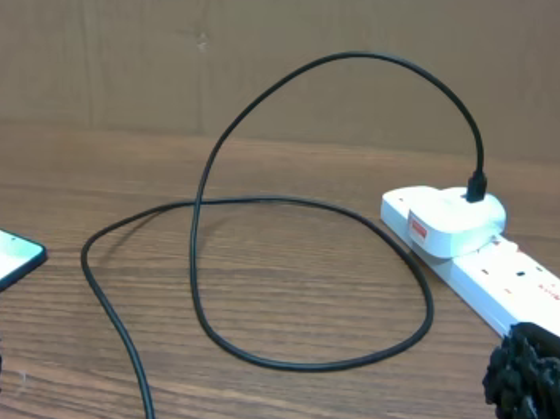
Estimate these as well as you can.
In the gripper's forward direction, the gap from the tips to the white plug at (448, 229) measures 9.7 inches.
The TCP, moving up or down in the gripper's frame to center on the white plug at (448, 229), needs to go 5.1 inches down.
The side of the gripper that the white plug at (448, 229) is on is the right.
